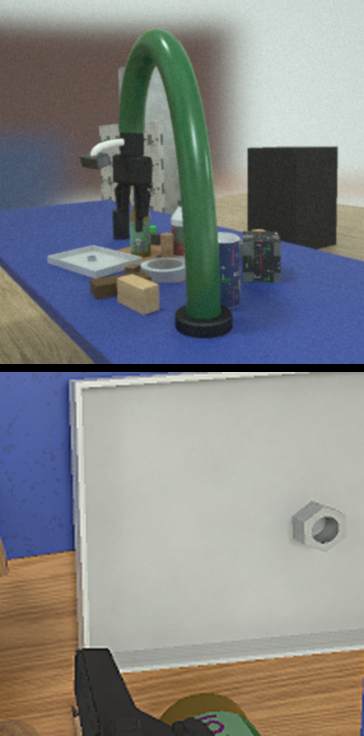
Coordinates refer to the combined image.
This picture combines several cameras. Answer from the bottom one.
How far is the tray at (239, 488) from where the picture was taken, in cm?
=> 26.6cm
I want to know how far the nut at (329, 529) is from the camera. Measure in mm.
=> 284mm
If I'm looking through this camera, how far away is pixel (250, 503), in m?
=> 0.270m
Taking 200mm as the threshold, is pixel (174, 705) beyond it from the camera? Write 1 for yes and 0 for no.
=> 1
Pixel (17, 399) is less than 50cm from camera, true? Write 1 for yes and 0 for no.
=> 1
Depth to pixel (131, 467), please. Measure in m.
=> 0.244m
